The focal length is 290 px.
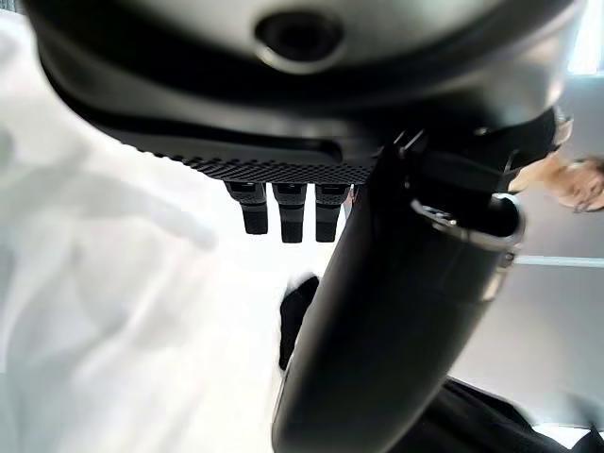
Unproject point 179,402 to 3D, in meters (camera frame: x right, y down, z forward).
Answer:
(-0.089, 0.108, 0.187)

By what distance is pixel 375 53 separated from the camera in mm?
45

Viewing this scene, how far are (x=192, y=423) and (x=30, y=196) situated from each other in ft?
0.546

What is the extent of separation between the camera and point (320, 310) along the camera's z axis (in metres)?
0.077

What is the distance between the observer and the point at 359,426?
0.081m

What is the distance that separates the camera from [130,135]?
62 mm

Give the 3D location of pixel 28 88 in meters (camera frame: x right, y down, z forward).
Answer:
(-0.153, -0.080, 0.150)

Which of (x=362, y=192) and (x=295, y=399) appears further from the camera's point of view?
(x=295, y=399)

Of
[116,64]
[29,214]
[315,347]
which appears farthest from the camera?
[29,214]

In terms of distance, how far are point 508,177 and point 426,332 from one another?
0.130 ft

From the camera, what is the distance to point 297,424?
8.7 cm

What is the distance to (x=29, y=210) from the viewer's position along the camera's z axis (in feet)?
0.476

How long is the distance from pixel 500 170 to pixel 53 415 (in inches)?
9.69

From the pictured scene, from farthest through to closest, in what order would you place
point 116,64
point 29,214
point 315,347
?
point 29,214 > point 315,347 > point 116,64

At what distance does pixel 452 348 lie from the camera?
0.067 metres

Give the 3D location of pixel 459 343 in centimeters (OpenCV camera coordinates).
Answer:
(3.4, 2.5, 6.8)

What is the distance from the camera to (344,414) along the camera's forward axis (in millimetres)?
80

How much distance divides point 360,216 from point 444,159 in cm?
2.1

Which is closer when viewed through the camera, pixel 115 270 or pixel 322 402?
pixel 322 402

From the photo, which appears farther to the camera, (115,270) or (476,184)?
(115,270)

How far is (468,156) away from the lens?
0.062 metres

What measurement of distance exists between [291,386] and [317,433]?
15 mm

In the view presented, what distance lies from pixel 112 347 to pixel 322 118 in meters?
0.182
